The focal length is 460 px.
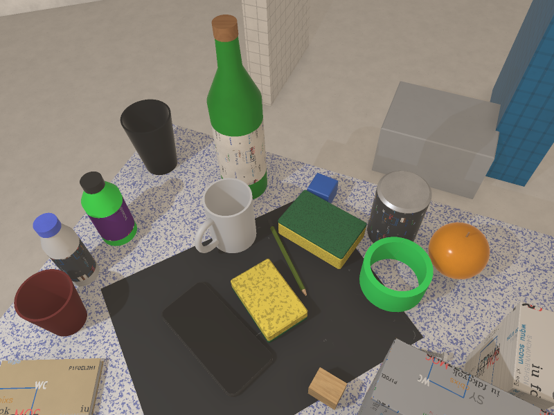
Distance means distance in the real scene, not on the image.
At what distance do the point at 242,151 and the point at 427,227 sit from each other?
0.313 m

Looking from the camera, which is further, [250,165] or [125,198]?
[125,198]

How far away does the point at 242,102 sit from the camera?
597 mm

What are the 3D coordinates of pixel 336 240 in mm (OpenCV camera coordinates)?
(86, 48, 662)

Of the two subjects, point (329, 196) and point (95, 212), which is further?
point (329, 196)

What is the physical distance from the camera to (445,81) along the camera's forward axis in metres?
2.177

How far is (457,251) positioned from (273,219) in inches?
10.92

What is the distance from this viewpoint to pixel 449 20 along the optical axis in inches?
97.48

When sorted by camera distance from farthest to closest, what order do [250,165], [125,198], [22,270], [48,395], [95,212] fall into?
[22,270] → [125,198] → [250,165] → [95,212] → [48,395]

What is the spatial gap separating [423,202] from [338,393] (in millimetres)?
268

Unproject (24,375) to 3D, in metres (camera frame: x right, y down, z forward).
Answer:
(-0.323, 0.216, 0.582)

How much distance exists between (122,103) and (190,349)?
179.3 cm

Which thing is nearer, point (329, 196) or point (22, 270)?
point (329, 196)

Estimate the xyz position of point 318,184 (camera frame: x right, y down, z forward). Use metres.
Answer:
(0.067, -0.037, 0.723)

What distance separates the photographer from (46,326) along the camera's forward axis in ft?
1.894

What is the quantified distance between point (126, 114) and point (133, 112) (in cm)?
1.5

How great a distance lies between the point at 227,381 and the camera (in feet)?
1.891

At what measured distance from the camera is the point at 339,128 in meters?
2.009

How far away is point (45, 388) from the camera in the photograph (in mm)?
572

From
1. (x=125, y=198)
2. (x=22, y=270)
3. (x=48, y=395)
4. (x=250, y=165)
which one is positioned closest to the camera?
(x=48, y=395)

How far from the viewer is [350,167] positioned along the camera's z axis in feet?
6.153

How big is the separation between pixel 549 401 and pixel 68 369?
0.542m

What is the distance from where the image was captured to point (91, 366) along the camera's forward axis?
58.7 cm
